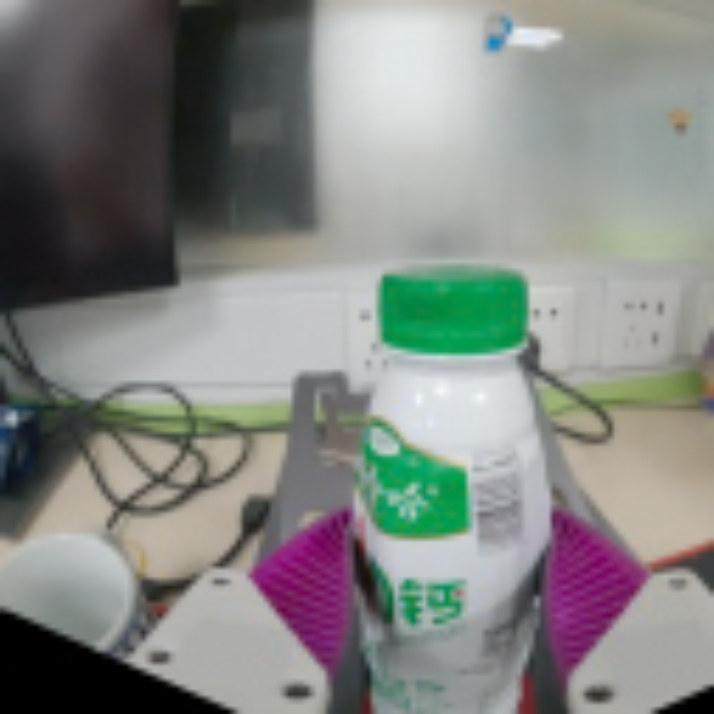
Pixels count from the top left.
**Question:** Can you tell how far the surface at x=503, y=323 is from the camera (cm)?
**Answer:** 9.9 centimetres

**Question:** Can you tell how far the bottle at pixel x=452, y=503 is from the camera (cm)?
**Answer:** 10.1 centimetres

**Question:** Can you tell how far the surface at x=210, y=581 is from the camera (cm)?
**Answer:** 9.9 centimetres

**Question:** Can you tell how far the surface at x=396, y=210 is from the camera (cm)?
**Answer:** 41.6 centimetres

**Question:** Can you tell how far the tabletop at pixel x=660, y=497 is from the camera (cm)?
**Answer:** 30.9 centimetres

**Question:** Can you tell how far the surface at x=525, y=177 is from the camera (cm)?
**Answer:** 40.0 centimetres

